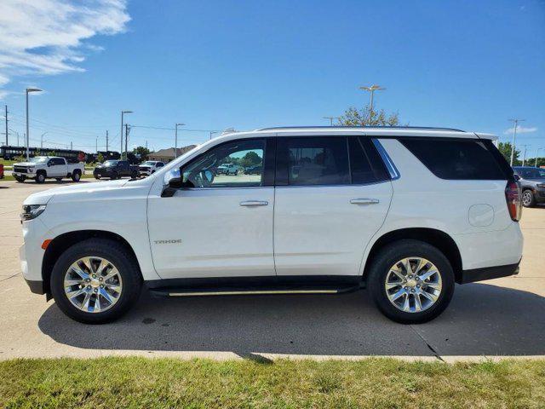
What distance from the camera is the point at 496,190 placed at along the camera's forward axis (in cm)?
398

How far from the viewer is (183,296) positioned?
151 inches

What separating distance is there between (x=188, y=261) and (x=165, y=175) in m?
0.85

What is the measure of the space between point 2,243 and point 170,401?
681 centimetres

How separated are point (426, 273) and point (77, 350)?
332 cm

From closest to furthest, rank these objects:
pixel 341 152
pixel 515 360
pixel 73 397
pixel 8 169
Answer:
1. pixel 73 397
2. pixel 515 360
3. pixel 341 152
4. pixel 8 169

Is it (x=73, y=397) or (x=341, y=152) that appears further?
(x=341, y=152)

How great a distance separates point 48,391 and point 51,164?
1145 inches

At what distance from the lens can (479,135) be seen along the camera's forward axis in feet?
13.5

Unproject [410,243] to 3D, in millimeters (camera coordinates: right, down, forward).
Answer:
(1371, 386, 3986)

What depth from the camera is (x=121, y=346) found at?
3582 millimetres

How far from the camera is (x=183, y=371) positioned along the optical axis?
9.95ft

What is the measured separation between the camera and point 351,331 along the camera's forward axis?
3.95 metres

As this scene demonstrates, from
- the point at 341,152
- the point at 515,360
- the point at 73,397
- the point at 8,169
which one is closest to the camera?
the point at 73,397

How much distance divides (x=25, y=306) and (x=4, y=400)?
211cm

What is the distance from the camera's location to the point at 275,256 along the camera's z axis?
3.90m

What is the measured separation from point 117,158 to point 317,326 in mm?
78046

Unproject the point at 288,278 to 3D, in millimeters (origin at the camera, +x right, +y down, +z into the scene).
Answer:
(157, 735, 3988)

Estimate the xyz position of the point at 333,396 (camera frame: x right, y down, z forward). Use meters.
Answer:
(0.42, 1.31, 2.73)

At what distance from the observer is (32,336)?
375 cm

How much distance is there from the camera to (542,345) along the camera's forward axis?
3654mm

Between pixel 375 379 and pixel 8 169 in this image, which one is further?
pixel 8 169

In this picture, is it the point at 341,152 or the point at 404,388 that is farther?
the point at 341,152
